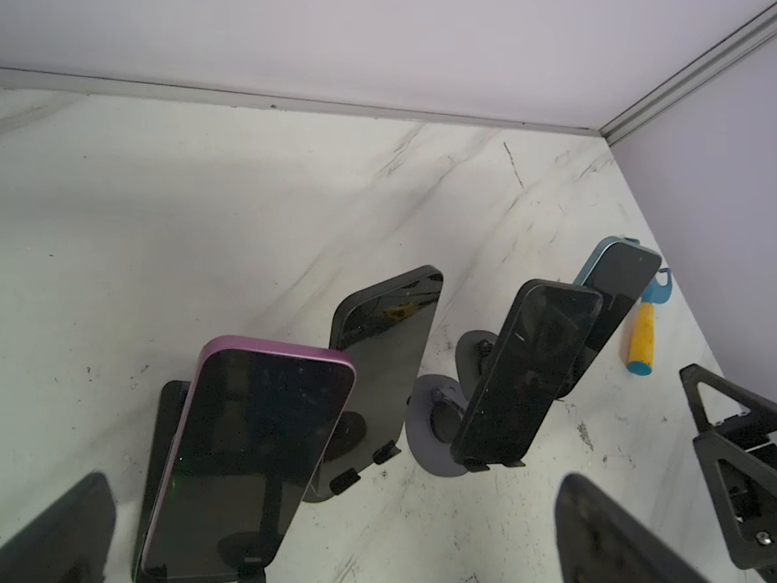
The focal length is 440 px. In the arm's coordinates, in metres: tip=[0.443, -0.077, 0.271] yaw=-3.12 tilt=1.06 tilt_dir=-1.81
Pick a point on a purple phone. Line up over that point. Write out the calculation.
Purple phone: at (253, 459)
Where the gripper would land: (205, 514)
Gap right in the picture ≈ 0.014 m
Gap up in the picture ≈ 0.022 m
Picture right, in the arm's axes = (cos(yaw), sin(yaw)) = (cos(-3.12), sin(-3.12)) = (-1.000, -0.022)
Picture up, in the arm's axes = (-sin(yaw), cos(yaw)) = (0.022, -1.000)
Move = gap right × picture right + gap up × picture up = 0.014 × (-1.000, -0.022) + 0.022 × (0.022, -1.000) = (-0.014, -0.022) m
Goal = tip + move = (0.443, -0.077) + (-0.014, -0.022) = (0.429, -0.099) m
Length of the move = √((-0.014)² + (-0.022)²) = 0.026 m
Lined up before the move (within 0.02 m)? 0.026 ≥ 0.02, so no
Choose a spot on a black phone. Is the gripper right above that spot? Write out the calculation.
Black phone: at (384, 380)
Where the gripper would land: (205, 514)
Gap right in the picture ≈ 0.085 m
Gap up in the picture ≈ 0.063 m
Picture right, in the arm's axes = (cos(yaw), sin(yaw)) = (cos(-3.12), sin(-3.12)) = (-1.000, -0.022)
Picture up, in the arm's axes = (-sin(yaw), cos(yaw)) = (0.022, -1.000)
Move = gap right × picture right + gap up × picture up = 0.085 × (-1.000, -0.022) + 0.063 × (0.022, -1.000) = (-0.084, -0.065) m
Goal = tip + move = (0.443, -0.077) + (-0.084, -0.065) = (0.359, -0.142) m
Length of the move = √((-0.084)² + (-0.065)²) = 0.106 m
Lined up (within 0.02 m)? 0.106 ≥ 0.02, so no
